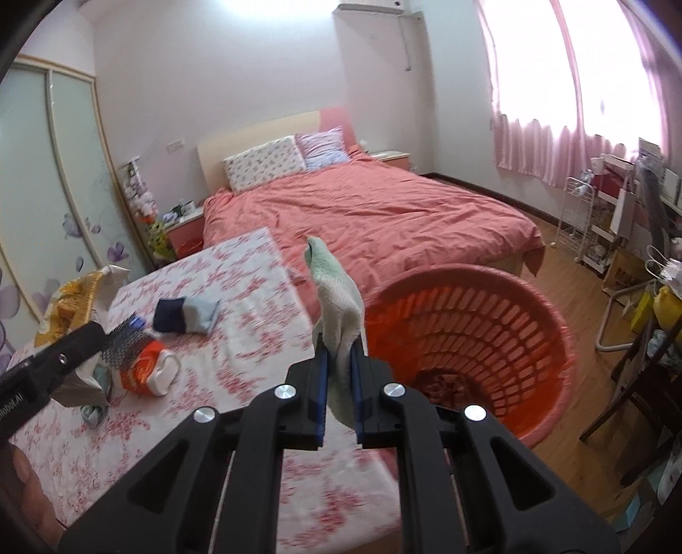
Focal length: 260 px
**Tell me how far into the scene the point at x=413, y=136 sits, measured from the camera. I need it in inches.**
approximately 106.4 inches

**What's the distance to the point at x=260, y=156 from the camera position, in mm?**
approximately 2010 millimeters

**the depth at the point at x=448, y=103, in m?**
approximately 2.280 meters

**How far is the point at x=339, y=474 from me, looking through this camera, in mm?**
approximately 158 millimeters

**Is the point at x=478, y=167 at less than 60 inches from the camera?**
no

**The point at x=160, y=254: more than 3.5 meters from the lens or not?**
no

